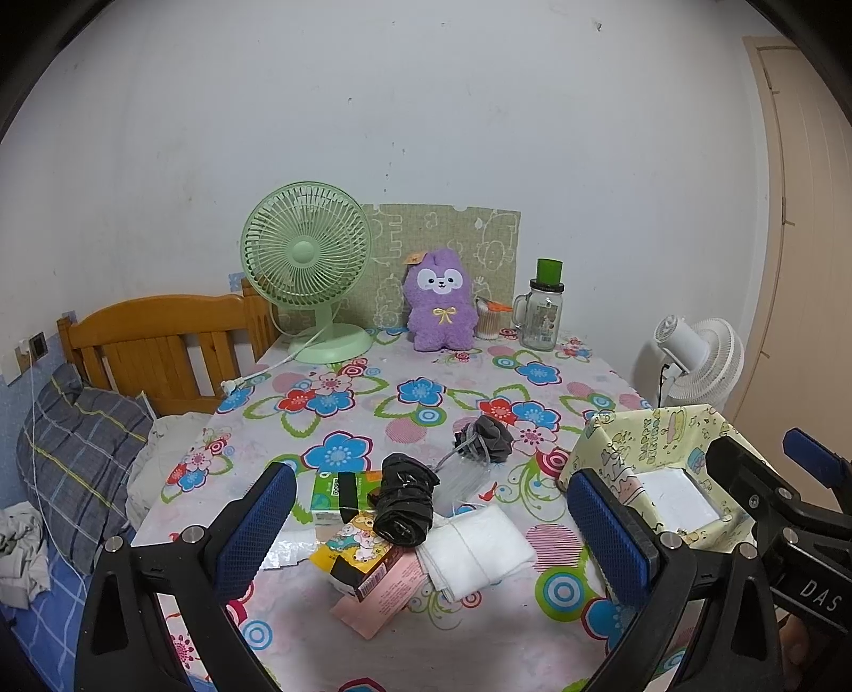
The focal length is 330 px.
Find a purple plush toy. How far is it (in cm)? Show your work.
Location: (436, 289)
Edges: (410, 304), (470, 297)
Span in pixels = sqrt((470 - 410)**2 + (304 - 297)**2) = 60 px
True span ~ 12.3 cm
Depth = focal length * true span / span in pixels = 330 * 12.3 / 60 = 67.7 cm
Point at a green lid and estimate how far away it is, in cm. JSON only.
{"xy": [548, 272], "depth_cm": 59.9}
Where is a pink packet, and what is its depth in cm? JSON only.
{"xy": [403, 580], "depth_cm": 22.3}
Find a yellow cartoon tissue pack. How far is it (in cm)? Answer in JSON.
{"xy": [356, 555], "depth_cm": 22.0}
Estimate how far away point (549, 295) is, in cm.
61.4
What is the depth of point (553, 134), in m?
0.577
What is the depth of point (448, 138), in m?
0.578
